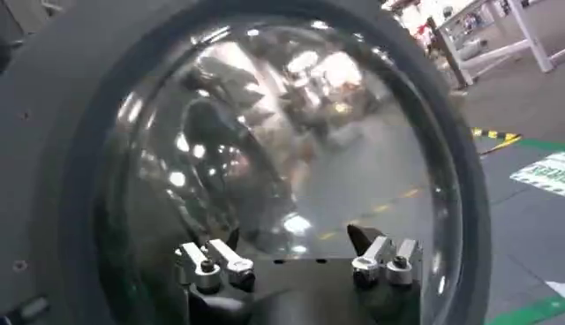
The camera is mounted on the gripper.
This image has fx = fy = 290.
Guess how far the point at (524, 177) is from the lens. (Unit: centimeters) 118.6 cm
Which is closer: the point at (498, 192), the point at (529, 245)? the point at (529, 245)
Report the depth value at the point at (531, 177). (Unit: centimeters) 117.0 cm
